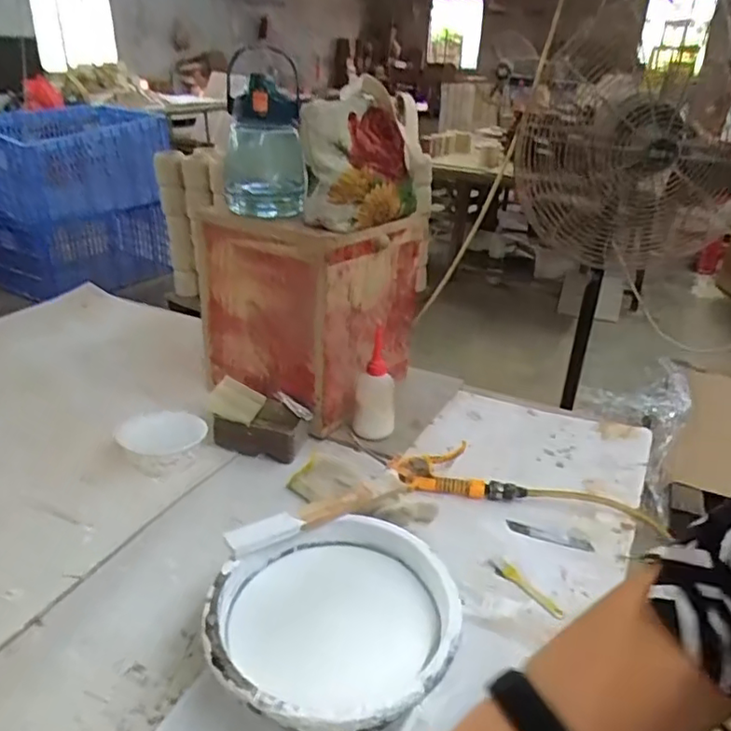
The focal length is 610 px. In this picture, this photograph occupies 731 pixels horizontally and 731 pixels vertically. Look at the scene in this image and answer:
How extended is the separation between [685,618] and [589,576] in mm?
429

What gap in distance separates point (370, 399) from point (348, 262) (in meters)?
0.206

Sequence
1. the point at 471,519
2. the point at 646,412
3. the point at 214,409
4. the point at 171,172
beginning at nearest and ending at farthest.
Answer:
the point at 471,519 < the point at 214,409 < the point at 646,412 < the point at 171,172

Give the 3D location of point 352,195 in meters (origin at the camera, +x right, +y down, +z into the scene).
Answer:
(-0.017, -0.227, 0.815)

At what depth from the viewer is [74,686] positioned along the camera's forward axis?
558 mm

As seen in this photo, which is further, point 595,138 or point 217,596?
point 595,138

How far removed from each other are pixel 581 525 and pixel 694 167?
102.4 centimetres

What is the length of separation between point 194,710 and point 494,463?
20.63 inches

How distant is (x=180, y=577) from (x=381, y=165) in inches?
22.85

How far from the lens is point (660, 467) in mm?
1859

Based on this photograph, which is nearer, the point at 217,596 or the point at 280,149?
the point at 217,596

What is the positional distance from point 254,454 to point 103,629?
1.037 feet

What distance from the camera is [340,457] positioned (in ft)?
2.942

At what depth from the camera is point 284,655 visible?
1.810ft

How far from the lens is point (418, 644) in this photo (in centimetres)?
55.0

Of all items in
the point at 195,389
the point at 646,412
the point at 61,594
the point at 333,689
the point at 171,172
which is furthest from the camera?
the point at 171,172

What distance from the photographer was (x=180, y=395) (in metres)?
1.121

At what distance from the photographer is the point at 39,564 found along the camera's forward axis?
0.666m

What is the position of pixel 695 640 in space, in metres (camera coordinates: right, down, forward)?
(0.156, 0.130, 0.289)

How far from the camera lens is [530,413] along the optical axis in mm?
1032

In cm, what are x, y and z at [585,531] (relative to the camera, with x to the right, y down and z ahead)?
(27.2, 20.6, 75.5)

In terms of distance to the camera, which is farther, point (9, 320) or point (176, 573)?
point (9, 320)

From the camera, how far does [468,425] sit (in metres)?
0.988
